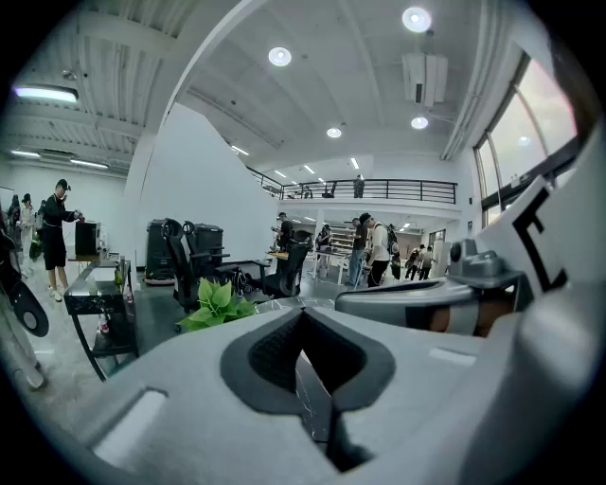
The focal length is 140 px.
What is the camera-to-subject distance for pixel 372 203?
5.049 m

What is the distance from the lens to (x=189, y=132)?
83.01 inches

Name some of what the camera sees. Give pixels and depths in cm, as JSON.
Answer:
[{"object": "plant", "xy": [216, 306], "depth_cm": 27.4}]

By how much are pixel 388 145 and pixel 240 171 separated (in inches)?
226.30

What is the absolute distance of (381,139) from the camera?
4.725m

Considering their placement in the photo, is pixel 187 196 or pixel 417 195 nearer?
pixel 187 196

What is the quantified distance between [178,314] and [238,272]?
1090 millimetres

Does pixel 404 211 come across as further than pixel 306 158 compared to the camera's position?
No

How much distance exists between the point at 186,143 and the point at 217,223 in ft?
6.298

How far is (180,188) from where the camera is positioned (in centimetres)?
222.1

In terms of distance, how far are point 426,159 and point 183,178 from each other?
7.950 metres

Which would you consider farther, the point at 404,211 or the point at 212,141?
the point at 404,211

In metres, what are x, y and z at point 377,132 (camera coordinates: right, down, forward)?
(3.013, -4.414, 4.593)

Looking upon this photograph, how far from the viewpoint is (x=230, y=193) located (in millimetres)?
3410

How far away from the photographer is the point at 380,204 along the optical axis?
4927mm

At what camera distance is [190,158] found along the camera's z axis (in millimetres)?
2287

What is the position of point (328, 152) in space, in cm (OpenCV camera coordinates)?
(121.2, -426.0, 624.9)

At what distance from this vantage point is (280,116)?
4895 millimetres
